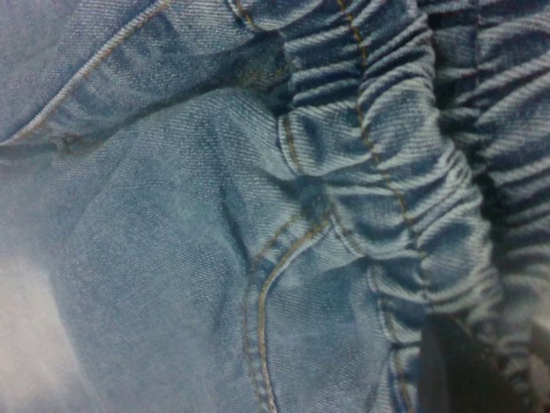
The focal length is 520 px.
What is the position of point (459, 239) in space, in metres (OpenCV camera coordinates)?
(0.044, 0.007, 0.123)

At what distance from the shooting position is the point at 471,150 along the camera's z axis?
122mm

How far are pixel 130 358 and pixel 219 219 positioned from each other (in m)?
0.097

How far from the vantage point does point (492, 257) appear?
0.399 ft

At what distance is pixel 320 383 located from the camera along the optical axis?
17.4cm

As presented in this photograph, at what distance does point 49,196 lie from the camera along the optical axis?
0.771 ft

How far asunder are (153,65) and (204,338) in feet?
0.338

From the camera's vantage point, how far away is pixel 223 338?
7.79 inches

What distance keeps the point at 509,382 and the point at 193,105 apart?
114 millimetres

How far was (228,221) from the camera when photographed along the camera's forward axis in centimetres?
17.3

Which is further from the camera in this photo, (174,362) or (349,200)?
(174,362)

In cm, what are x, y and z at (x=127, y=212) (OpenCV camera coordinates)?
(-5.5, 0.0, 20.2)

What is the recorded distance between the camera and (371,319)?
15.1 centimetres

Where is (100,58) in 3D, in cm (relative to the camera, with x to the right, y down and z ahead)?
(-5.7, -5.1, 17.7)

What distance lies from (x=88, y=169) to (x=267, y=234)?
0.294 feet

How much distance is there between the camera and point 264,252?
169 millimetres

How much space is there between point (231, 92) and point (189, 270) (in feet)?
0.244

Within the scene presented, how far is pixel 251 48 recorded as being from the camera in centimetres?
15.2

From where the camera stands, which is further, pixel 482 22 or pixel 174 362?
pixel 174 362

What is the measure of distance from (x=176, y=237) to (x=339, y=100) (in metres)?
0.089
